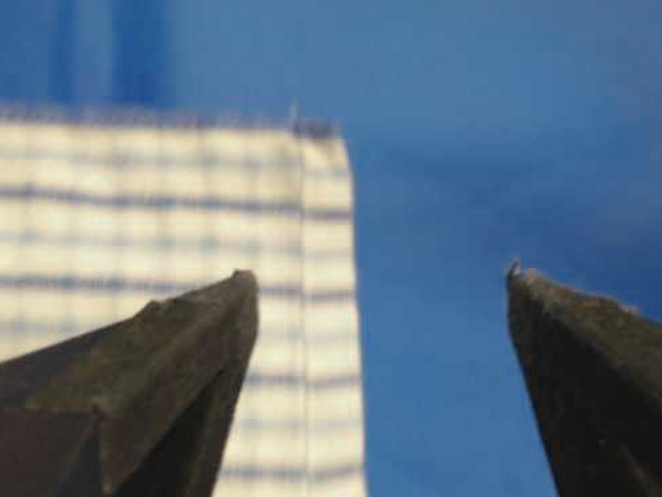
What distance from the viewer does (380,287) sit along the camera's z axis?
0.935ft

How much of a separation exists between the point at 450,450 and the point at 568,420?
145mm

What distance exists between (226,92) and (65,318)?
0.307 ft

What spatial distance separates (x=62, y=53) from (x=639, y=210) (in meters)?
0.21

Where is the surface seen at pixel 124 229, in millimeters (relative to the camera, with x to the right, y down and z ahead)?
(-66, -6, 275)

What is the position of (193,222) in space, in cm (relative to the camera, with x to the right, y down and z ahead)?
(-4.5, -0.8, 28.0)

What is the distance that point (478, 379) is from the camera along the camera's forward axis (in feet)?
0.92

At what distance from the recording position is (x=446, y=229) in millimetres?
296

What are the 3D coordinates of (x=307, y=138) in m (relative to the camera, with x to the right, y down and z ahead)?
(-0.008, -0.038, 0.297)

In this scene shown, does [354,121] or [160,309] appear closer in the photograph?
[160,309]

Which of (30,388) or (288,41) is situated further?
(288,41)

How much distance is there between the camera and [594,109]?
321 mm

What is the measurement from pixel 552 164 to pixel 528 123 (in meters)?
0.02

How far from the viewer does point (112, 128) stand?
0.932 feet

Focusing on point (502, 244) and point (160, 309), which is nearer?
point (160, 309)

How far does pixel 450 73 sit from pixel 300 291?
4.00 inches

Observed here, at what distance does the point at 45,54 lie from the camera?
285 mm

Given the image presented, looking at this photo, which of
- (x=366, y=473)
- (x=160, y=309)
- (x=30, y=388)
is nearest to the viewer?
(x=30, y=388)

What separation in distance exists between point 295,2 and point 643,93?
5.41 inches

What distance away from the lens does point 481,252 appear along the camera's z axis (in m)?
0.30

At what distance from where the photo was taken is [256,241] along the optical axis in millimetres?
282

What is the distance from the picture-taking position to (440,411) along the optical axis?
275 millimetres

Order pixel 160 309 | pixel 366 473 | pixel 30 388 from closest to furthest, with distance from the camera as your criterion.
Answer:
pixel 30 388
pixel 160 309
pixel 366 473
